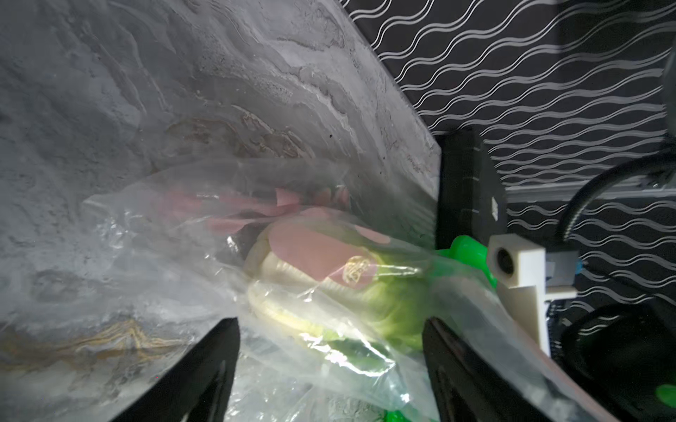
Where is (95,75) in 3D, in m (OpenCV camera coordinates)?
(-0.140, -0.068, 0.139)

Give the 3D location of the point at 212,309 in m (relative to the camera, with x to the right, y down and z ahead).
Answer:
(-0.091, 0.078, 0.177)

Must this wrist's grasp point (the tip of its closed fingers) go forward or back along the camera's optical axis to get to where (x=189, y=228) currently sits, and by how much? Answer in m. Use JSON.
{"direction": "forward", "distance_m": 0.074}

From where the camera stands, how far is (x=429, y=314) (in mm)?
181

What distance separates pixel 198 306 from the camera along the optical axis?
0.560ft

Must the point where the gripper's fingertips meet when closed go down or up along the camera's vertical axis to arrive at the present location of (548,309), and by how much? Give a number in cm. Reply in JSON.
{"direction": "down", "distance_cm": 3.2}

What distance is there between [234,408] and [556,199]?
0.921 metres

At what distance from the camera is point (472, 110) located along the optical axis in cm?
50.2

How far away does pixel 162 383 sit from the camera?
0.064 m

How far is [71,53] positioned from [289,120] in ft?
0.491

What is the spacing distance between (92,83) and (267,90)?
121mm

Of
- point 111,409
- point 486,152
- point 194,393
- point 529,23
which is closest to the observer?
point 194,393

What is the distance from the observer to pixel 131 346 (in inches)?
5.63

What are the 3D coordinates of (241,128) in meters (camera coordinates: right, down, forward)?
(-0.079, -0.057, 0.203)

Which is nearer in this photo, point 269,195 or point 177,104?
point 177,104

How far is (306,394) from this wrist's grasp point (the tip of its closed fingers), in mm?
194

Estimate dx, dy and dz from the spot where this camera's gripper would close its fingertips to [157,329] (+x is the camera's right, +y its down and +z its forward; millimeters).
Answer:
(-114, 29, 57)

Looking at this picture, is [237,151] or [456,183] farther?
[456,183]

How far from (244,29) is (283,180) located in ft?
0.426

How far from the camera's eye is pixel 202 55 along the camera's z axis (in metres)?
0.184

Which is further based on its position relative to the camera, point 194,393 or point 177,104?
point 177,104

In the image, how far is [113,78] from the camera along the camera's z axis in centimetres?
14.5

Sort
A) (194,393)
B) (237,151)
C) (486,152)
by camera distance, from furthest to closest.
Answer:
(486,152)
(237,151)
(194,393)

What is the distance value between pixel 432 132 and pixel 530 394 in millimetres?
537

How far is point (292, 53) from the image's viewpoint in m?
0.250

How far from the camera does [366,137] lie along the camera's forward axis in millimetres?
341

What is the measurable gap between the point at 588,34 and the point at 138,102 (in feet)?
1.799
